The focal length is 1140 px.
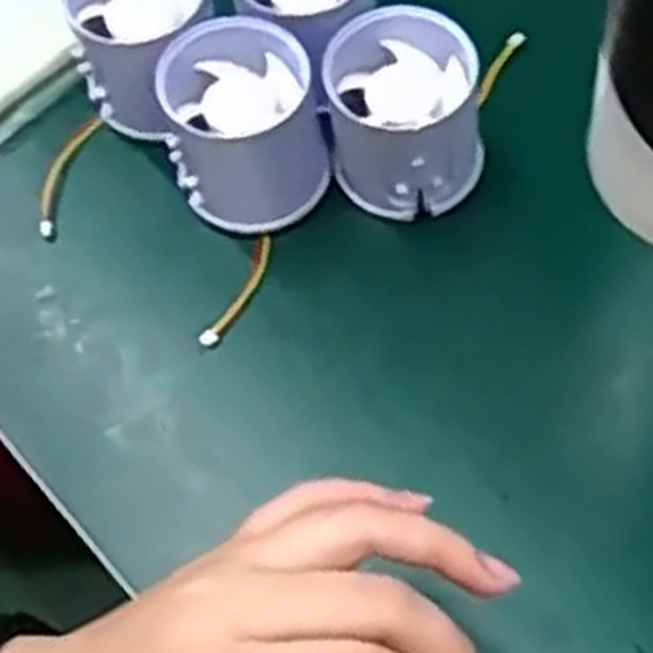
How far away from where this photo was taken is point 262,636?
0.874 ft

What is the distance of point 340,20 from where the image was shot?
41.2cm

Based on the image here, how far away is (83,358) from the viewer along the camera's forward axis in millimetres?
421

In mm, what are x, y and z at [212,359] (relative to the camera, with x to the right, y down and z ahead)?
(-40, 13, 413)

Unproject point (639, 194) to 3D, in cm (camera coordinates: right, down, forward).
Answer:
(6.1, -2.6, 22.4)

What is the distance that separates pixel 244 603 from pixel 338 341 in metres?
0.156

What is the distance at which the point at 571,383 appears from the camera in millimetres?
402

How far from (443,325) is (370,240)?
1.70 inches

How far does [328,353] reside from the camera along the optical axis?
410 mm

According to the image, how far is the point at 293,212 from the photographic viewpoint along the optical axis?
1.423 ft

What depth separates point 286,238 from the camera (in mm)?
433

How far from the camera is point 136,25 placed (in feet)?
1.471

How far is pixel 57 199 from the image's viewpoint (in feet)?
1.463

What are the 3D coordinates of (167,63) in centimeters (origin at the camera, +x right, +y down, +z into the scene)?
(-5.3, -8.8, 41.3)
